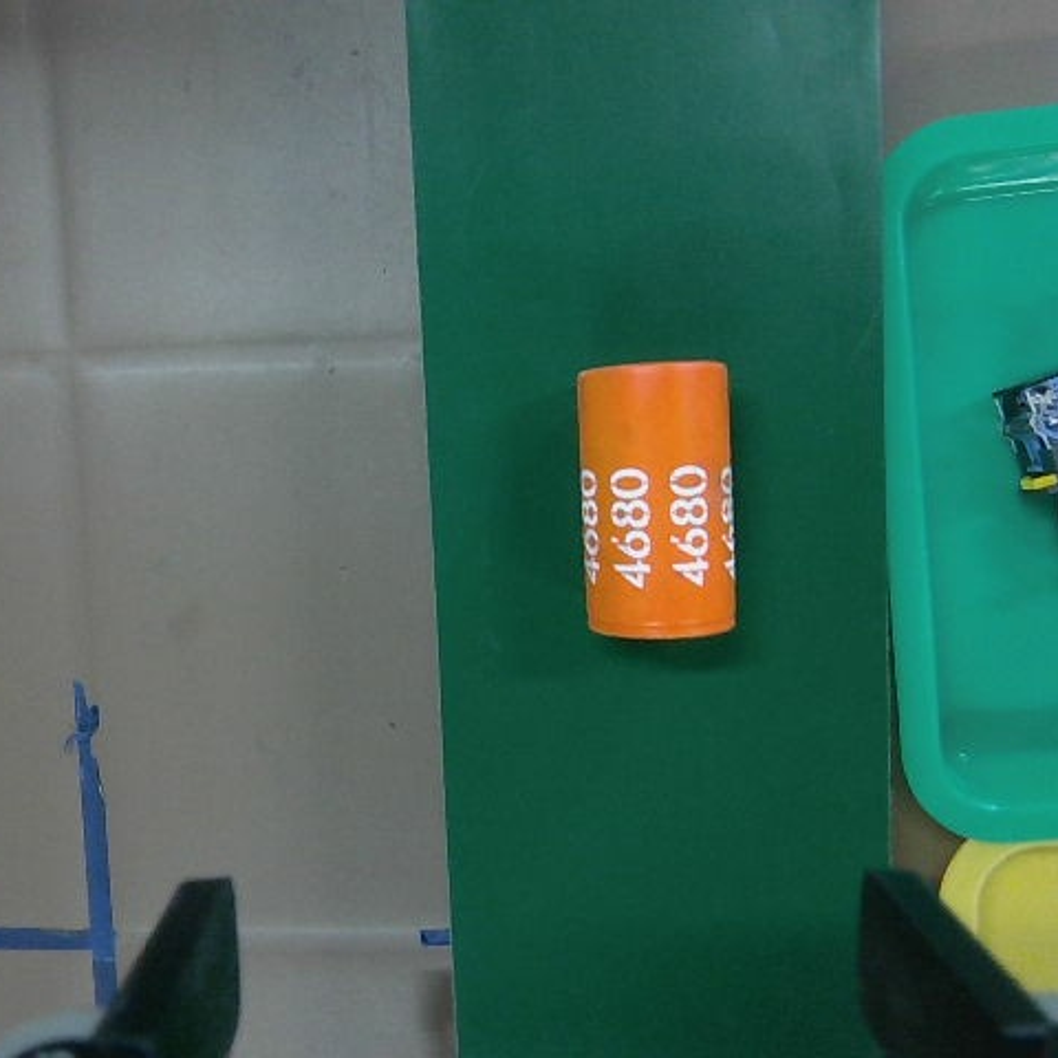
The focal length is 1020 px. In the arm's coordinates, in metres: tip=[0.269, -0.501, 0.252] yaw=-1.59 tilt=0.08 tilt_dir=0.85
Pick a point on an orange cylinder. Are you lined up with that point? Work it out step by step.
Orange cylinder: pixel (655, 441)
Going straight down, the gripper lands at: (537, 680)
Gap right in the picture: about 0.036 m
Gap up in the picture: about 0.078 m
Picture right, in the arm's axes = (cos(yaw), sin(yaw)) = (cos(-1.59), sin(-1.59)) = (-0.019, -1.000)
Picture up, in the arm's axes = (-sin(yaw), cos(yaw)) = (1.000, -0.019)
Move = gap right * picture right + gap up * picture up = 0.036 * (-0.019, -1.000) + 0.078 * (1.000, -0.019) = (0.077, -0.037) m
Goal = tip + move = (0.269, -0.501) + (0.077, -0.037) = (0.346, -0.538) m
Length of the move = sqrt(0.077^2 + (-0.037)^2) = 0.085 m
Lined up (within 0.02 m)? 0.085 >= 0.02, so no
